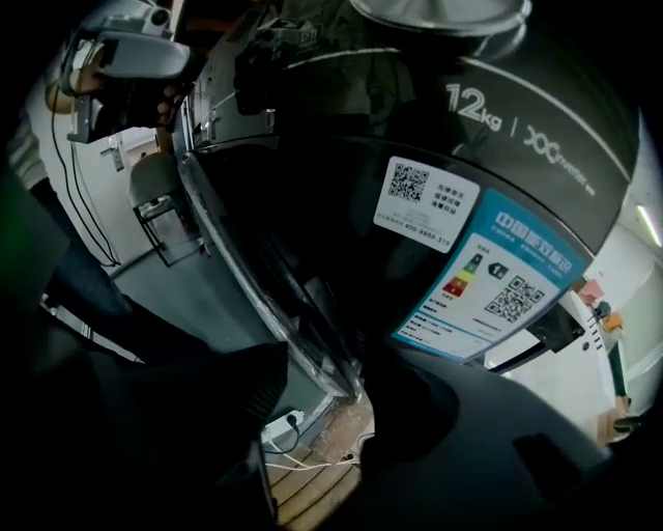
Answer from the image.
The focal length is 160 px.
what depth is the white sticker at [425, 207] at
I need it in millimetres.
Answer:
~57 millimetres
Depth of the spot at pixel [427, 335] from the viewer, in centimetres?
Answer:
~9 centimetres
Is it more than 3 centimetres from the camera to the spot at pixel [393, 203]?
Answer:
yes
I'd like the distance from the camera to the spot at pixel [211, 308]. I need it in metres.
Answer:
~0.74 metres
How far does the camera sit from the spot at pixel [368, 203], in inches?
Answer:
~3 inches
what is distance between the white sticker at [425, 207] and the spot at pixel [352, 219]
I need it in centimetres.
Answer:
~4 centimetres
